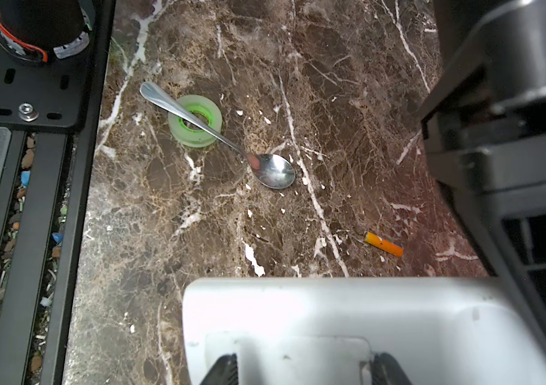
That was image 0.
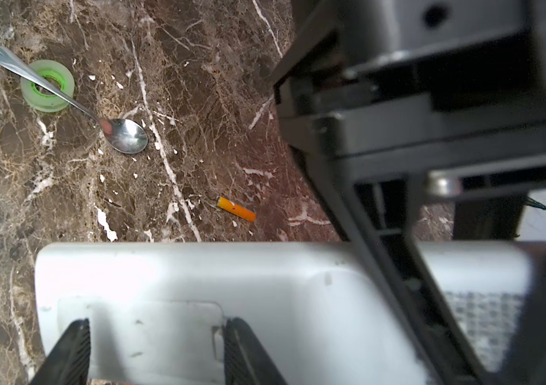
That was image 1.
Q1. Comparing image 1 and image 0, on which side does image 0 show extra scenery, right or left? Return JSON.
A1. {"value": "left"}

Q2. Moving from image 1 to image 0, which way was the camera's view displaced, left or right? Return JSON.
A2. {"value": "left"}

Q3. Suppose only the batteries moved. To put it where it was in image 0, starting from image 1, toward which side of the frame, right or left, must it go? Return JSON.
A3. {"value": "right"}

